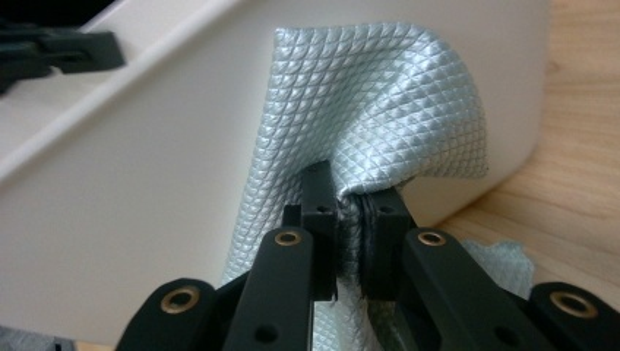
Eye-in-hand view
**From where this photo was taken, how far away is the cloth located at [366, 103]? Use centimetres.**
8.9

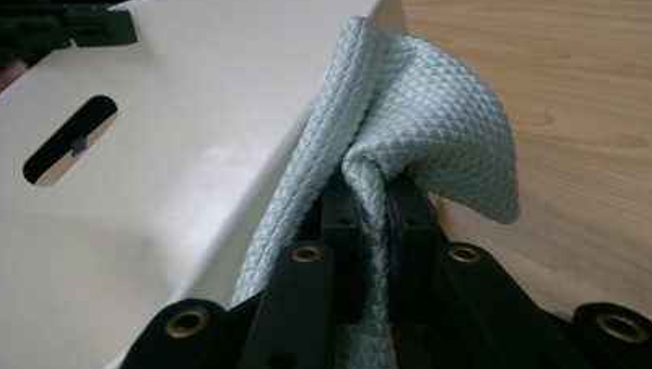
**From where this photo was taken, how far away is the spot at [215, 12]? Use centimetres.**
24.1

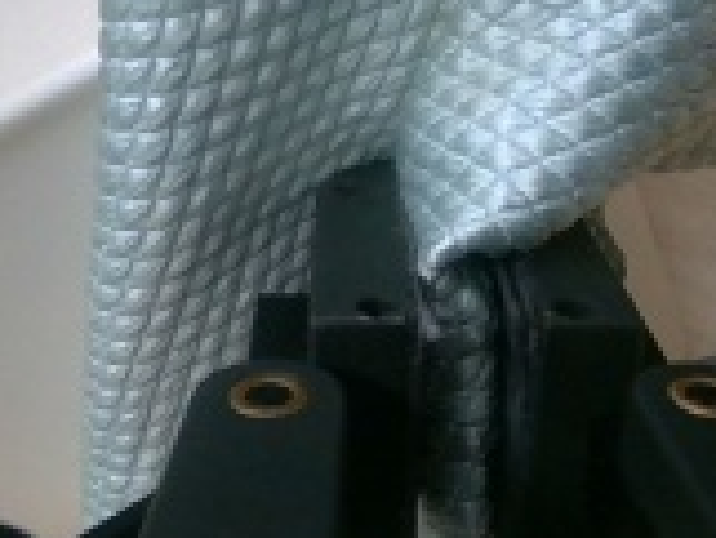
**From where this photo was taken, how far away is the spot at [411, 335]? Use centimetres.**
7.7

